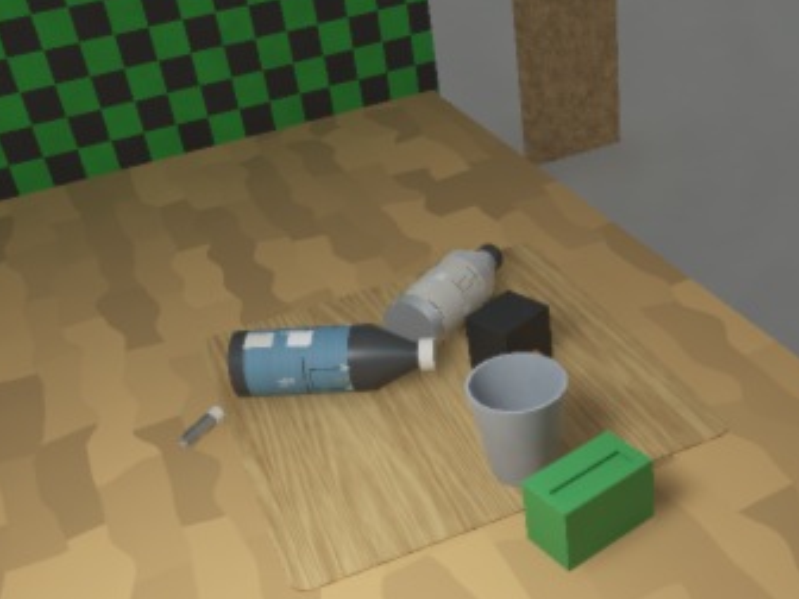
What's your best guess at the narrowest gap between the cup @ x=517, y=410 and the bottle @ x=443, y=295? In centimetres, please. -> about 14.2 centimeters
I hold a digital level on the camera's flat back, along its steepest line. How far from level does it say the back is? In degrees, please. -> about 60°
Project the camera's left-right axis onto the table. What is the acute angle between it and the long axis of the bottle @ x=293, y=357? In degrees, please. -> about 7°
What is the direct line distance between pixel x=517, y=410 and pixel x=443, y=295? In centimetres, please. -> about 17.9 centimeters
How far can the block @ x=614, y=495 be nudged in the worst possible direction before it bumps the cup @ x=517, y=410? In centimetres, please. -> about 3.0 centimeters
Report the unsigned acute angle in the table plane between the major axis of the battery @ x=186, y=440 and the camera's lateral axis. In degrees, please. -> about 58°
